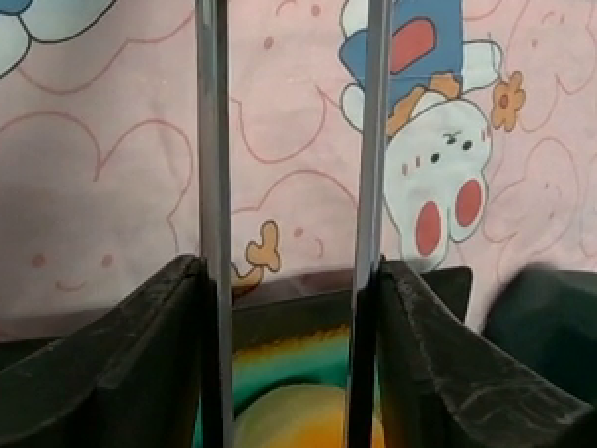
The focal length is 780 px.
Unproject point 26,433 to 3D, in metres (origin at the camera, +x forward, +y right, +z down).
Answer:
(0.066, -0.023, 0.017)

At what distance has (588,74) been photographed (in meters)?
0.37

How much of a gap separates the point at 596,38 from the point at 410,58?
0.441 ft

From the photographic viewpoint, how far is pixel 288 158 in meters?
0.27

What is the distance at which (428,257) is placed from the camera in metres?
0.33

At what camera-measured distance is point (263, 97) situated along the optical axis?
25.0 cm

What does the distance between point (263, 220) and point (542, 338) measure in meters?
0.16

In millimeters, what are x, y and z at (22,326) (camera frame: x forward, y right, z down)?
(221, -78, 29)

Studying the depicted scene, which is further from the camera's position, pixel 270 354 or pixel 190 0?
pixel 270 354

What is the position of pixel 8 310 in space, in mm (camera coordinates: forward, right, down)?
(217, -80, 24)

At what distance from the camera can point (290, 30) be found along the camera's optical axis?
24.9 cm

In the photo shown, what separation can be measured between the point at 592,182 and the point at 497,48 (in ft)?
0.40

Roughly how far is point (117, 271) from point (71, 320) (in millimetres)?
19

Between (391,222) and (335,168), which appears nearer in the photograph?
(335,168)

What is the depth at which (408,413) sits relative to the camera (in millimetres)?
86

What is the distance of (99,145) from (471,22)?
163 mm

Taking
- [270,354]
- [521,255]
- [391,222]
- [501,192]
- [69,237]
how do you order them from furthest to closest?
[521,255]
[501,192]
[391,222]
[270,354]
[69,237]

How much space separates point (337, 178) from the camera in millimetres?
282

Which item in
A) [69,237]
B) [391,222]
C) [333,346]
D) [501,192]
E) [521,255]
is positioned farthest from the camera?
[521,255]

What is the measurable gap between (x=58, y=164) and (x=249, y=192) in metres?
0.07

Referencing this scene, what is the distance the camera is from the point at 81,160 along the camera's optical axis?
217 millimetres

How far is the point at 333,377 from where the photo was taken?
0.29 meters

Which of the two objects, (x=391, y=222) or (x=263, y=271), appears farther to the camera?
(x=391, y=222)
